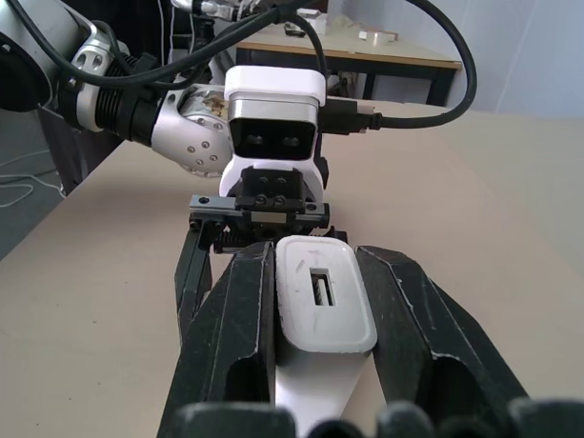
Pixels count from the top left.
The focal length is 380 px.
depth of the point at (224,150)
0.271 meters
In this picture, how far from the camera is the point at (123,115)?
0.262 meters
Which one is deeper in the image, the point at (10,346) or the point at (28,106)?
the point at (28,106)
